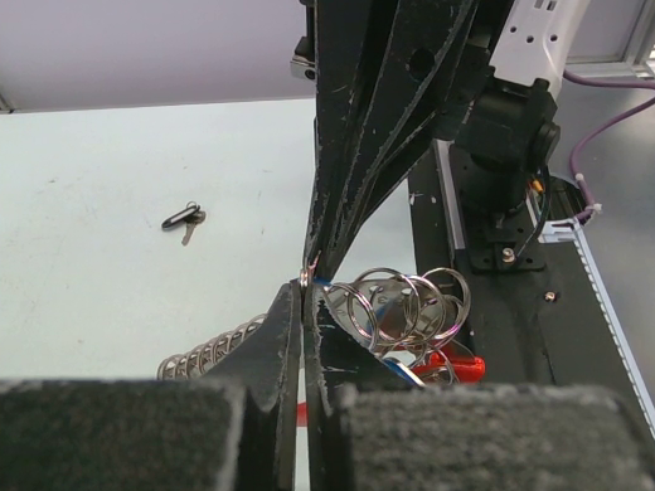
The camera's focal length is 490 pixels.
The distance between the lens and the point at (280, 343) is 0.099 m.
The point at (117, 348) has a depth from the camera of 0.455 m.
Looking at the point at (349, 232) and the point at (470, 135), the one further back is the point at (470, 135).
The distance between the lens and the point at (98, 1) is 0.713 m.
Looking through the camera, the point at (160, 351) is about 0.450 m away.
The estimated distance from the point at (524, 295) to the point at (349, 232) is 0.333 m.
By my estimate, the point at (524, 295) is 0.463 m from the camera.
